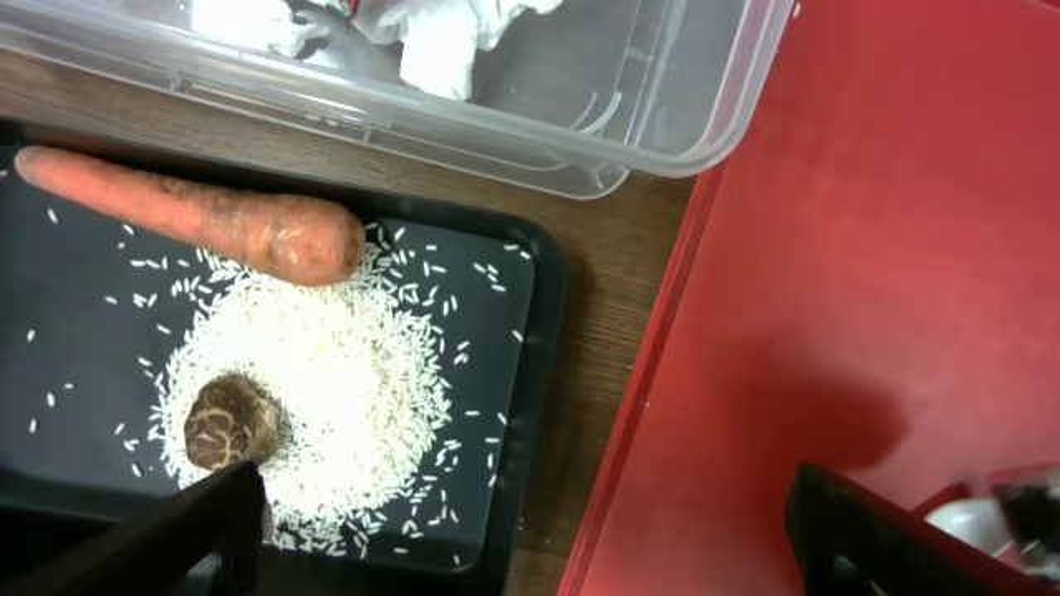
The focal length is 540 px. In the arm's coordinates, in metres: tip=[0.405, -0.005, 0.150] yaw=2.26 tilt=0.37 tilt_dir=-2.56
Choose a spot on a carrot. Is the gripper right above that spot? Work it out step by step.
Carrot: pixel (292, 234)
Going straight down, the gripper lands at: (514, 343)
Error right in the picture: about -0.086 m
Error up in the picture: about 0.049 m
Picture right, in the arm's axes = (cos(yaw), sin(yaw)) = (cos(2.26), sin(2.26)) = (-0.636, 0.772)
Picture up, in the arm's axes = (-sin(yaw), cos(yaw)) = (-0.772, -0.636)
Move = error right * picture right + error up * picture up = -0.086 * (-0.636, 0.772) + 0.049 * (-0.772, -0.636) = (0.017, -0.098) m
Goal = tip + move = (0.405, -0.005) + (0.017, -0.098) = (0.422, -0.103) m
Distance to move = sqrt(0.017^2 + (-0.098)^2) = 0.099 m
Lined up (within 0.02 m)? 0.099 >= 0.02, so no
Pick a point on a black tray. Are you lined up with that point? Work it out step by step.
Black tray: pixel (72, 489)
Going straight down, the gripper lands at: (514, 343)
Error right in the picture: about -0.206 m
Error up in the picture: about -0.070 m
Picture right, in the arm's axes = (cos(yaw), sin(yaw)) = (cos(2.26), sin(2.26)) = (-0.636, 0.772)
Picture up, in the arm's axes = (-sin(yaw), cos(yaw)) = (-0.772, -0.636)
Move = error right * picture right + error up * picture up = -0.206 * (-0.636, 0.772) + (-0.070) * (-0.772, -0.636) = (0.185, -0.115) m
Goal = tip + move = (0.405, -0.005) + (0.185, -0.115) = (0.590, -0.120) m
Distance to move = sqrt(0.185^2 + (-0.115)^2) = 0.218 m
Lined up (within 0.02 m)? 0.218 >= 0.02, so no
